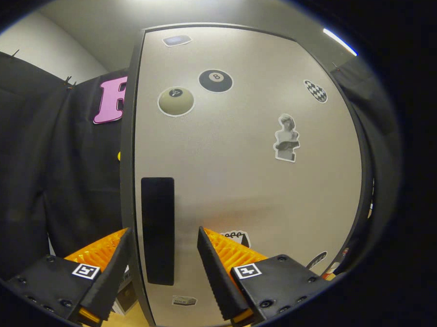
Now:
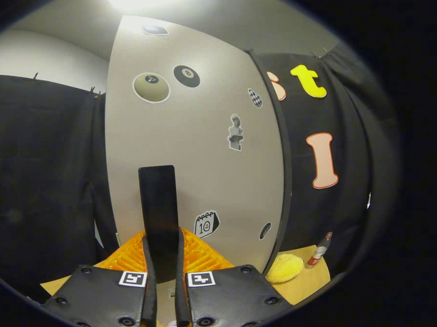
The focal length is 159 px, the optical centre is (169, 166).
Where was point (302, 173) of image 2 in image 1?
hidden
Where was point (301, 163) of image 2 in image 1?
hidden
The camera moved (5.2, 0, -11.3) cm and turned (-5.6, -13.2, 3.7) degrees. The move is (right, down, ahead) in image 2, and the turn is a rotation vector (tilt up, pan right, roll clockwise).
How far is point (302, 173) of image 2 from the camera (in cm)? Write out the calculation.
Match in image 1: hidden, so can't triangulate
Depth ≈ 51.5 cm
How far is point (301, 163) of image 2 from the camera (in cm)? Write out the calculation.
Match in image 1: hidden, so can't triangulate
Depth ≈ 51.6 cm
